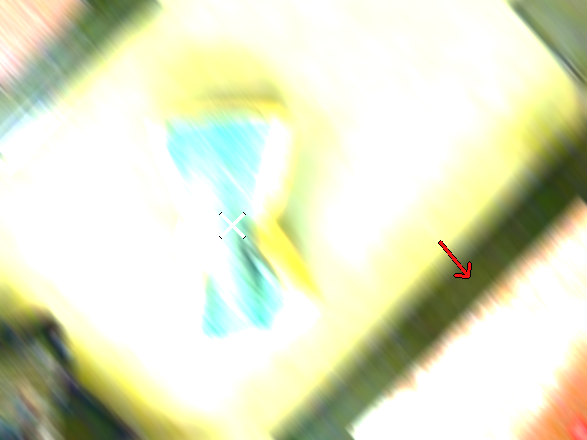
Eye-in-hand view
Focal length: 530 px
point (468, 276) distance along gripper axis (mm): 111
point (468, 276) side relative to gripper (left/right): right
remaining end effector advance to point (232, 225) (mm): 103
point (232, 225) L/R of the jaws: left
